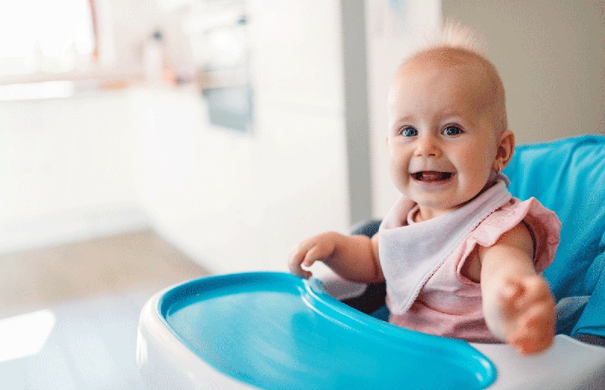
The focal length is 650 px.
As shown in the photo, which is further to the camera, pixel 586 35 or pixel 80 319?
pixel 80 319

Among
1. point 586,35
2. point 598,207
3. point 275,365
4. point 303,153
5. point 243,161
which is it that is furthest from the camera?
point 243,161

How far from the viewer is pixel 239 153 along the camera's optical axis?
2371 mm

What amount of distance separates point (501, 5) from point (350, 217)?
0.65m

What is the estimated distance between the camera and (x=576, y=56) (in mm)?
1466

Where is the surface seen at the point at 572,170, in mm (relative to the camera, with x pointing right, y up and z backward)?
(427, 40, -1024)

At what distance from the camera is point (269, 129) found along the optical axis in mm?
2082

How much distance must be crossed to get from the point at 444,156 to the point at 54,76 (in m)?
3.21

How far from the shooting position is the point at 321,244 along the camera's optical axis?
3.15ft

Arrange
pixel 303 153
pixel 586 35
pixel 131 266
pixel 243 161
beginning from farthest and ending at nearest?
pixel 131 266 > pixel 243 161 > pixel 303 153 > pixel 586 35

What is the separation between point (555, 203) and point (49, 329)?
190 cm

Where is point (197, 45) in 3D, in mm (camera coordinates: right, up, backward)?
(-434, 620, -2676)

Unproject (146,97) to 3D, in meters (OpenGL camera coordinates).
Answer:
(-0.80, 0.50, -3.33)

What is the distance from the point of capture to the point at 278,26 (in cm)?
194

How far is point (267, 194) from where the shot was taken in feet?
7.14

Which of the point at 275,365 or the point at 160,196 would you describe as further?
the point at 160,196

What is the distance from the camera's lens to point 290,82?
1928 mm

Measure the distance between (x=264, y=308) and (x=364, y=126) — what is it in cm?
86

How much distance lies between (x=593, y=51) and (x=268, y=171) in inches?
41.5

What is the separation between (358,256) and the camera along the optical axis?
100 centimetres

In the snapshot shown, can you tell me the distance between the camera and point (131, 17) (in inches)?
142

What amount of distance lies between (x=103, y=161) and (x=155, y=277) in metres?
1.09

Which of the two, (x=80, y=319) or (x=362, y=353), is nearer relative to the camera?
(x=362, y=353)
